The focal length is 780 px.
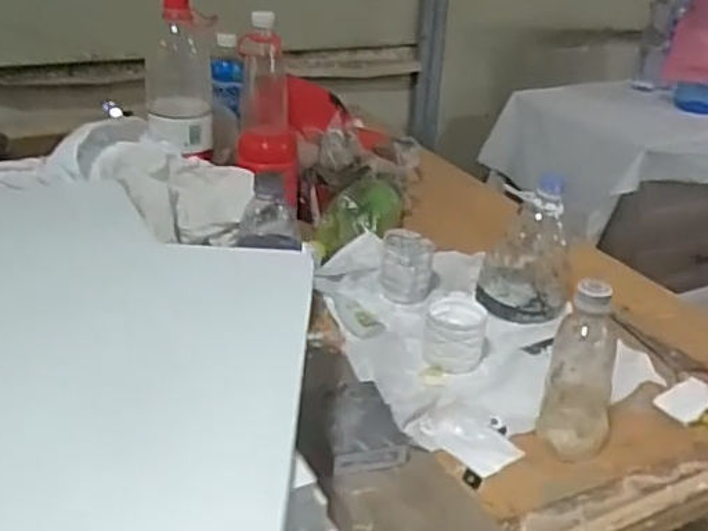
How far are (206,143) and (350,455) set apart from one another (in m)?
0.495

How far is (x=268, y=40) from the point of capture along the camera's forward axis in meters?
1.030

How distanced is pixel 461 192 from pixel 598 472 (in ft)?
1.994

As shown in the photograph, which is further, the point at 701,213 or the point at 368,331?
the point at 701,213

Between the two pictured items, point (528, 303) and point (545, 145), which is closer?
point (528, 303)

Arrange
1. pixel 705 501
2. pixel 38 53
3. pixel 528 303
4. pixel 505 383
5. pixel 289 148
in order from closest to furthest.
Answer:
pixel 705 501 < pixel 505 383 < pixel 528 303 < pixel 289 148 < pixel 38 53

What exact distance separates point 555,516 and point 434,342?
21.4 cm

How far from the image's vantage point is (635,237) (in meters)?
1.561

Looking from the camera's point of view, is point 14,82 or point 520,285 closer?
point 520,285

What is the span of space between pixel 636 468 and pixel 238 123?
71.6 cm

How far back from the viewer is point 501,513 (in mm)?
648

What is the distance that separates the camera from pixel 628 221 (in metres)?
1.540

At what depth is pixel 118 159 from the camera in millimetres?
909

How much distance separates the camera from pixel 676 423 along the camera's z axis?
29.59 inches

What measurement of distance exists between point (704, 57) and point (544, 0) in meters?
1.195

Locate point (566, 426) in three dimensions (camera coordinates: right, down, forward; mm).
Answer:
(190, 144, 697)

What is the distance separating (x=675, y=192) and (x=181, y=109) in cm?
105.5

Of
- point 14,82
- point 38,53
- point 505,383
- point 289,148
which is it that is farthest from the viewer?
point 38,53

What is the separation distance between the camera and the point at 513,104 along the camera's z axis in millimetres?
1678

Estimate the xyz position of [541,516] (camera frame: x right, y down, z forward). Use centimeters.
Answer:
(15.6, 20.9, 64.6)

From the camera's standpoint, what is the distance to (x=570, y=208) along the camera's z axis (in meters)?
1.574

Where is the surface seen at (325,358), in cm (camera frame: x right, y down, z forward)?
(-3.0, 9.8, 81.8)

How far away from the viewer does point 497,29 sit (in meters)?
1.797
